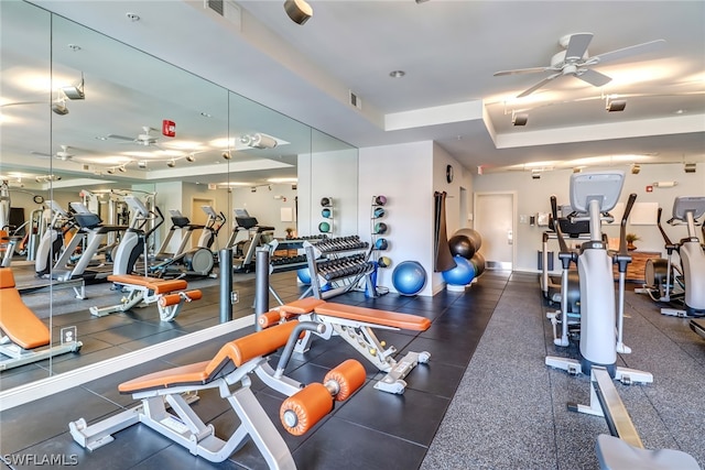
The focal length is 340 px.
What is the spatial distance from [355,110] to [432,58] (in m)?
1.21

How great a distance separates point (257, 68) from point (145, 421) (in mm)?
2918

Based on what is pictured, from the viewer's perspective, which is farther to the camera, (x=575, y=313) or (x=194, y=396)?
(x=575, y=313)

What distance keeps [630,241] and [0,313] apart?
1034cm

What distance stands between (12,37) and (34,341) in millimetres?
2284

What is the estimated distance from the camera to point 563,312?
3.50 meters

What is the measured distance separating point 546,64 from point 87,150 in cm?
467

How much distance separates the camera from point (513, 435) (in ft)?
6.79

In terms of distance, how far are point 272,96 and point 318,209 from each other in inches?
96.1

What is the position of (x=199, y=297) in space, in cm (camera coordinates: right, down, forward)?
(-188, 77, 423)

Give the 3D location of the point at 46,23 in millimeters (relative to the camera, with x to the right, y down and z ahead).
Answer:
(-2212, -1530, 2484)

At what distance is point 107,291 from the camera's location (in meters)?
4.32

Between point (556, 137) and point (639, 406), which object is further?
point (556, 137)

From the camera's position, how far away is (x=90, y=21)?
96.7 inches

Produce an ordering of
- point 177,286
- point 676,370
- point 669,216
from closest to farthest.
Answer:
point 676,370 → point 177,286 → point 669,216

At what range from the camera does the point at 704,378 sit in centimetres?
282

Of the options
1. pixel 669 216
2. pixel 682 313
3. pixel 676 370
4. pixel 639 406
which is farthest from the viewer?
pixel 669 216

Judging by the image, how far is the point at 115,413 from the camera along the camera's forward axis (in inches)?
89.9

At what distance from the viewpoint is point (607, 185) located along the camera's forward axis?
271 centimetres

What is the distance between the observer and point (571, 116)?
5309 mm

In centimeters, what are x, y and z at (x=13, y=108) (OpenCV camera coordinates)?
(-260, -97, 263)

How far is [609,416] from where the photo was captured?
184cm

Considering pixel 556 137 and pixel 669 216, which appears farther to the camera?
pixel 669 216
